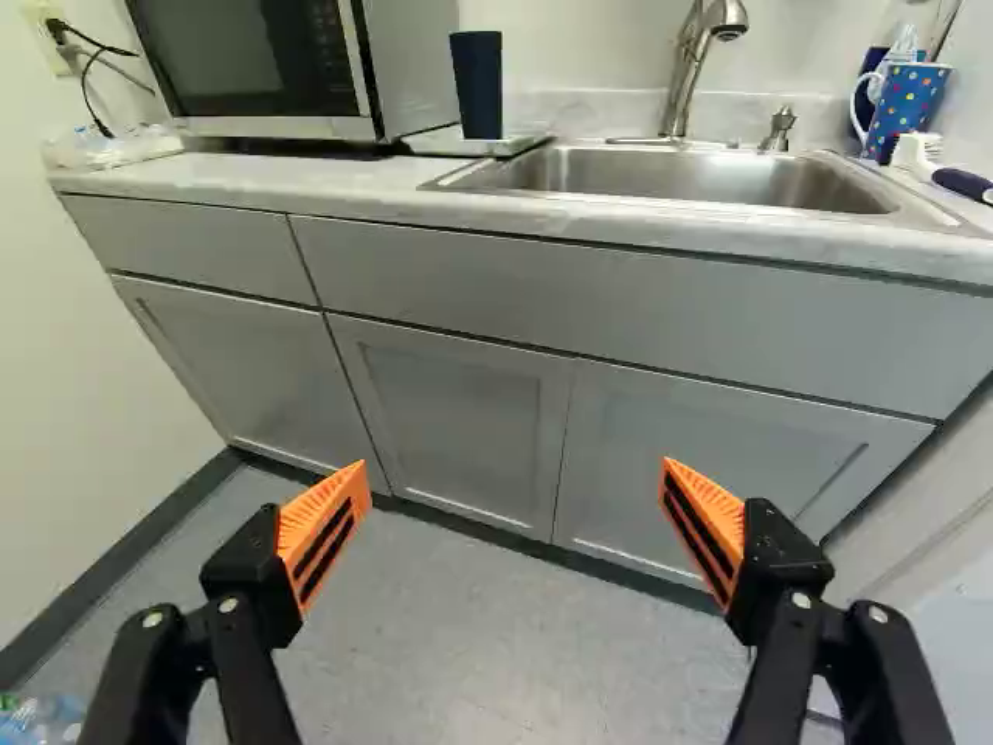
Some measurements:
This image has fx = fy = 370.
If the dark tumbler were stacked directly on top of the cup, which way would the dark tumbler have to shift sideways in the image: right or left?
Right.

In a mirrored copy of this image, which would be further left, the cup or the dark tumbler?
The cup.

